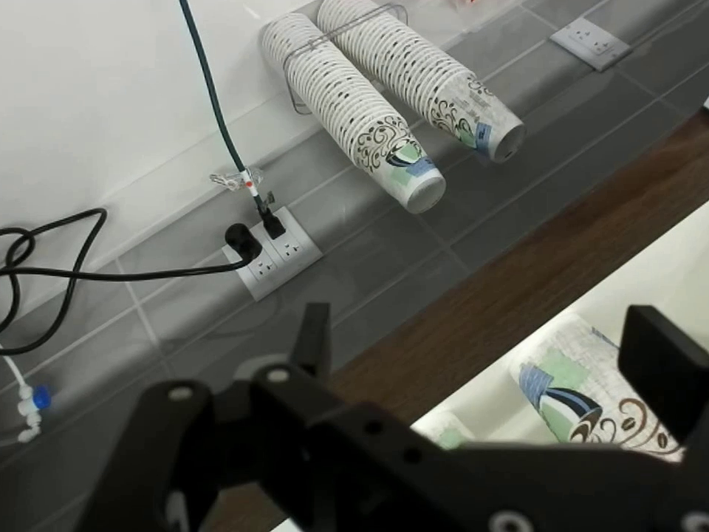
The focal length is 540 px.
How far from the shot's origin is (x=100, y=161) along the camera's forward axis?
0.811m

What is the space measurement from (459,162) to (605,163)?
22.5cm

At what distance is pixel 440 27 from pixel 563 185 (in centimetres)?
38.1

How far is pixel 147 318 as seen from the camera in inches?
31.73

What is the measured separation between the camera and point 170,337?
78.6cm

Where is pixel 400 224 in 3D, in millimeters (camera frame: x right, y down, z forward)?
(70, -62, 821)

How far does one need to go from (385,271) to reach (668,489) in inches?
28.12

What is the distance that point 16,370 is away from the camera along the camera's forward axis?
762mm

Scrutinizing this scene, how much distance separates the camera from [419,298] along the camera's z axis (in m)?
0.745

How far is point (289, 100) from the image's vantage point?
94.7 cm

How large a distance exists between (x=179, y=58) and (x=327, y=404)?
2.527 feet

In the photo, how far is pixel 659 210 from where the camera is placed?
1.150 ft

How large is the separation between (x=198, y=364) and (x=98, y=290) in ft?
0.704

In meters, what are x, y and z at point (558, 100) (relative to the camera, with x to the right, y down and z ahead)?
(0.344, -0.278, 0.903)

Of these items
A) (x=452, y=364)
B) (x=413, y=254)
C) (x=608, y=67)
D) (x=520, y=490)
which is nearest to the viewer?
(x=520, y=490)

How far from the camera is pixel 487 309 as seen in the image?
34.3 cm

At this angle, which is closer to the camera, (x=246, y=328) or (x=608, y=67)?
(x=246, y=328)

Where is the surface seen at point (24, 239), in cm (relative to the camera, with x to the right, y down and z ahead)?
(-49.1, -4.0, 82.4)

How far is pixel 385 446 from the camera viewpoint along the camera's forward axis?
0.282 feet

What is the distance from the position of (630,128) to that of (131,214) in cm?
80.9

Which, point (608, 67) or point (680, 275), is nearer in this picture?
point (680, 275)

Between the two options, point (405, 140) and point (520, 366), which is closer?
point (520, 366)

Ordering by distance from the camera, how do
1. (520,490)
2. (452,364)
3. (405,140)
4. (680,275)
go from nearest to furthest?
1. (520,490)
2. (452,364)
3. (680,275)
4. (405,140)
